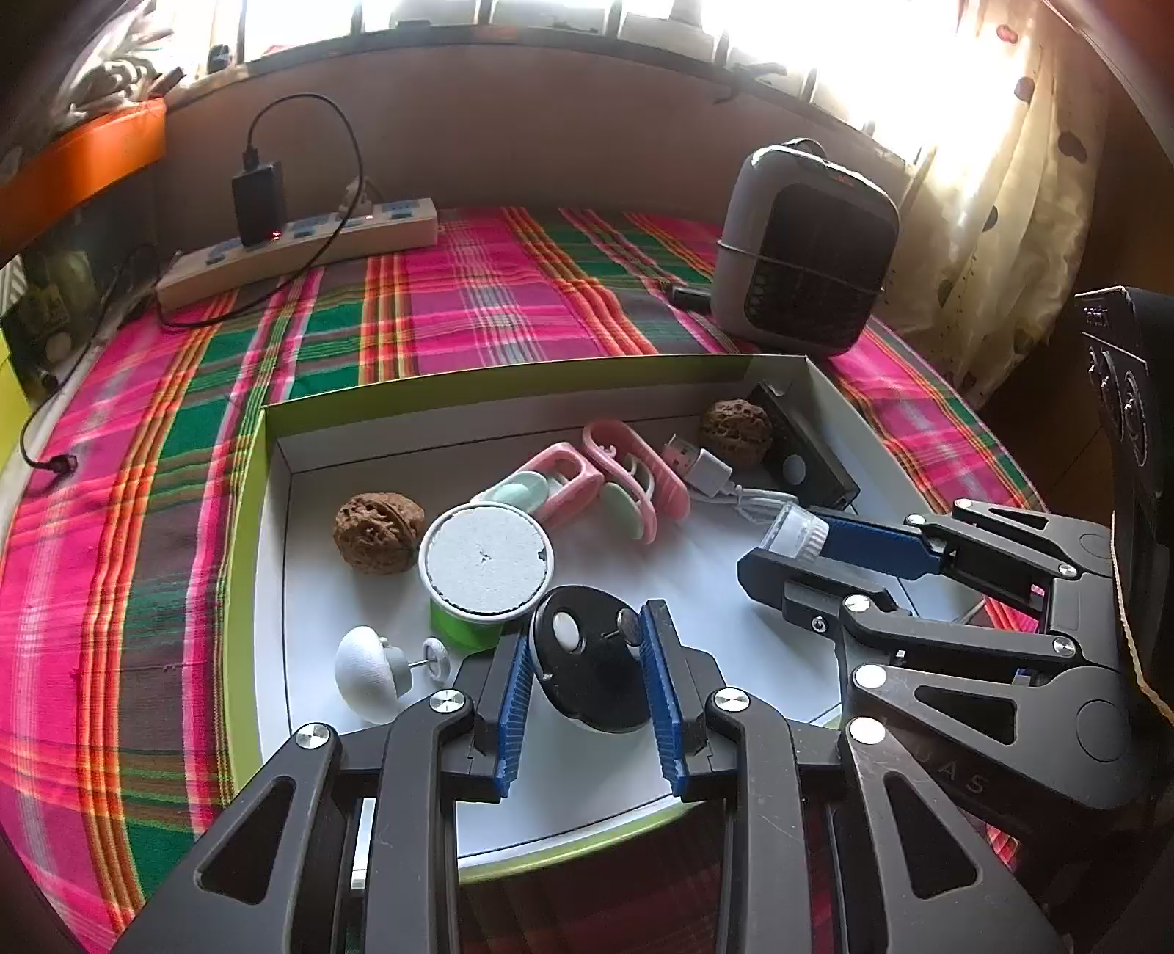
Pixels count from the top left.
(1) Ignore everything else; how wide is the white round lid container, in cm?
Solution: 3.4 cm
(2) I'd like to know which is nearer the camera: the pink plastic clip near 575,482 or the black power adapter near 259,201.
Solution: the pink plastic clip
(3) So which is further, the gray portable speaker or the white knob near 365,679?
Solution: the gray portable speaker
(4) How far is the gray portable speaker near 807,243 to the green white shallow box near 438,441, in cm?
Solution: 22.9 cm
